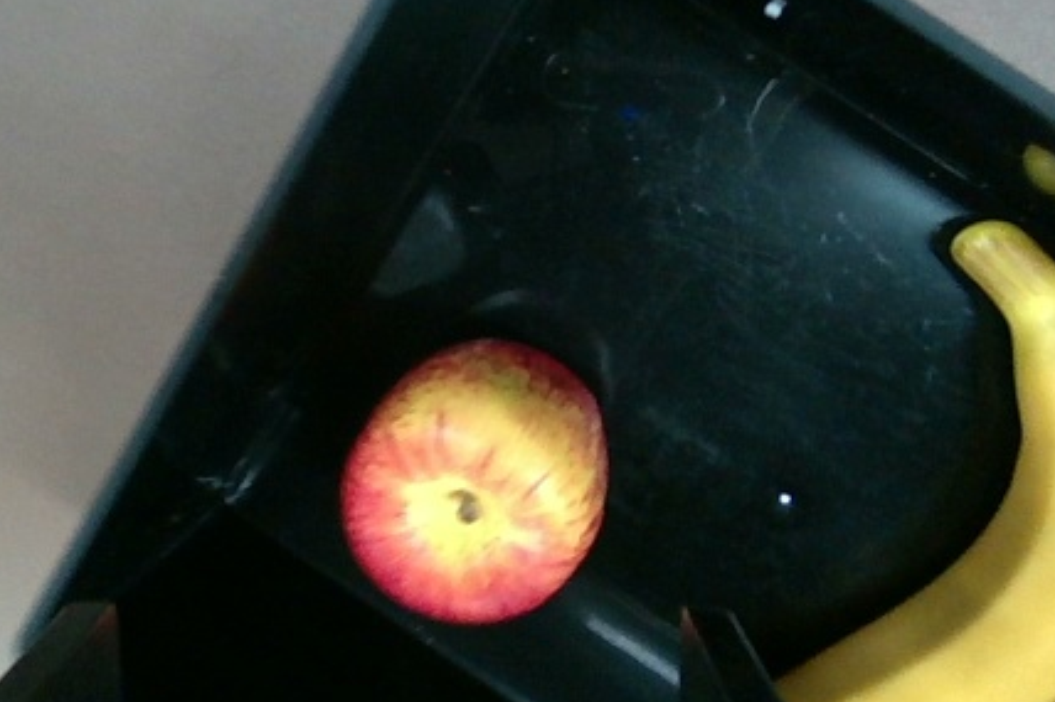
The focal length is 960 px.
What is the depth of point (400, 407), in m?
0.24
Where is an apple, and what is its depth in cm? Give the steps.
Position in the image: (474, 481)
Edges: (392, 600), (565, 369)
Apparent size = √((565 − 392)² + (600 − 369)²) = 289 px
Physical size ≈ 7.8 cm
Depth = focal length × physical size ÷ apparent size = 960 × 7.8 ÷ 289 = 25.9 cm
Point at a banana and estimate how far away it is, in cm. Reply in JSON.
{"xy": [1043, 523], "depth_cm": 25.0}
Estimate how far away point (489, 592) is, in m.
0.25
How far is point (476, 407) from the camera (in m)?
0.24
